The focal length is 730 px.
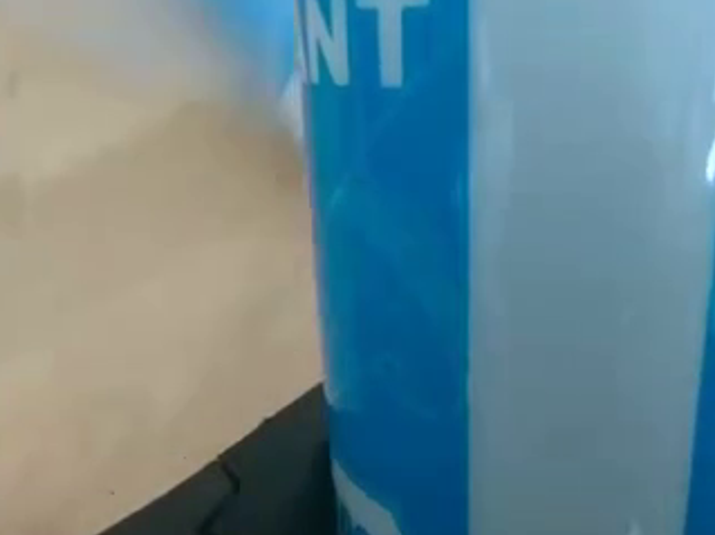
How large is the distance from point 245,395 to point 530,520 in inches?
8.19

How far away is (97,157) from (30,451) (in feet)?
0.331

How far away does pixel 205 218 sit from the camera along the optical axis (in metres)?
0.271

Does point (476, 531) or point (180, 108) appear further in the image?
point (180, 108)

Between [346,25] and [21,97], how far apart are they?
23.7 centimetres

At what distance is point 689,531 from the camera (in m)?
0.066

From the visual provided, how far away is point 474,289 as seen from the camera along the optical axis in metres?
0.061

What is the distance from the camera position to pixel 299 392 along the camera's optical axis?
26.9 centimetres

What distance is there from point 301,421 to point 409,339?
0.027 m

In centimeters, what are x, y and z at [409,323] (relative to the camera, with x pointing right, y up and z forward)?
(0.5, -0.5, 6.4)

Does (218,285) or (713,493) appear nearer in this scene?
(713,493)

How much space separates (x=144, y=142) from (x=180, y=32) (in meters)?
0.045

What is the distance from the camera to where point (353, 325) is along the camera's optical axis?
6.9cm

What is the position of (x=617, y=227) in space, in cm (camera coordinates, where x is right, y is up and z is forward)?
(2.2, 0.3, 5.8)

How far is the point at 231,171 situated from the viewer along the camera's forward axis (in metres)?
0.275

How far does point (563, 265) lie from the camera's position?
0.059 m

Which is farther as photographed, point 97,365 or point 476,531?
point 97,365

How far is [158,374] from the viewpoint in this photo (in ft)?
0.853

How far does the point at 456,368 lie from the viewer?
6.3cm

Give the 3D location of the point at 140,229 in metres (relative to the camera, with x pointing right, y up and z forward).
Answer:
(-0.075, 0.014, 0.266)
